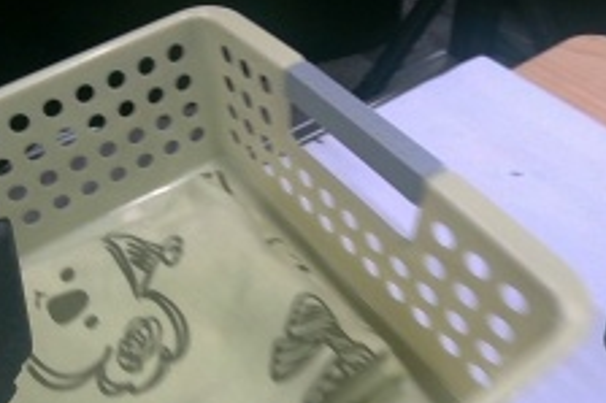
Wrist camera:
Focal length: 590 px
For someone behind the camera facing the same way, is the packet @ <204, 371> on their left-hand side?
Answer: Yes
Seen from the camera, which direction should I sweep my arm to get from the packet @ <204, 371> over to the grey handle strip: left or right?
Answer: Right
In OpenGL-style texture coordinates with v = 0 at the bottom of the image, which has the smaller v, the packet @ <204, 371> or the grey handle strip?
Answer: The packet
